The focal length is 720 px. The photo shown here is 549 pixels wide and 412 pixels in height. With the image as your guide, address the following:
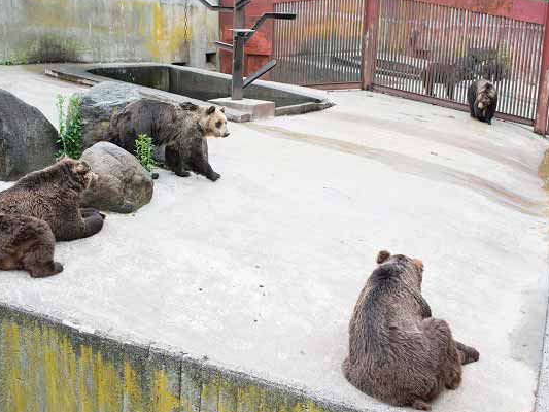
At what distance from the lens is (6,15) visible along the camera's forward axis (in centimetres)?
1270

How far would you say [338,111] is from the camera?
1235 cm

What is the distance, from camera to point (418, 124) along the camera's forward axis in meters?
12.1

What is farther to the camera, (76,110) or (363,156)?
(363,156)

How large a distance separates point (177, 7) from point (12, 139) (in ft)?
34.9

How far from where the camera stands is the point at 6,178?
6.56 meters

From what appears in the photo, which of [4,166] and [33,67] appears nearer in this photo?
[4,166]

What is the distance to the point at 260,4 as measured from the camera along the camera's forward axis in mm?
16026

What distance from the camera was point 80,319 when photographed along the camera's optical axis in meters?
4.49

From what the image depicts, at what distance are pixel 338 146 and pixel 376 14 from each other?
242 inches

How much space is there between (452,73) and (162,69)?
582cm

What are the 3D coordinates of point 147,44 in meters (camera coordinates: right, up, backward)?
(-2.75, 3.50, -15.69)

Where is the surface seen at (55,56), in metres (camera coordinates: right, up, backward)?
(-4.13, 2.82, -13.64)

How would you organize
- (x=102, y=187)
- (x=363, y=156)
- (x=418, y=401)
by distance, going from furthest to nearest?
(x=363, y=156)
(x=102, y=187)
(x=418, y=401)

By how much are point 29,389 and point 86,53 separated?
35.1ft

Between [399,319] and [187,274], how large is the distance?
1888mm

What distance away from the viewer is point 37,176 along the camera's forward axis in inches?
216

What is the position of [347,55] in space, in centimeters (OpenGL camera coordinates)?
(155, 320, -1524)

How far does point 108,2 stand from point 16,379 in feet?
37.5

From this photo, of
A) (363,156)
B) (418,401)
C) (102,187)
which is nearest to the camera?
(418,401)

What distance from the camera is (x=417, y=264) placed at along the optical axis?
476 cm

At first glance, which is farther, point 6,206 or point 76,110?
point 76,110

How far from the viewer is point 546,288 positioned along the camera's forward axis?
602 centimetres
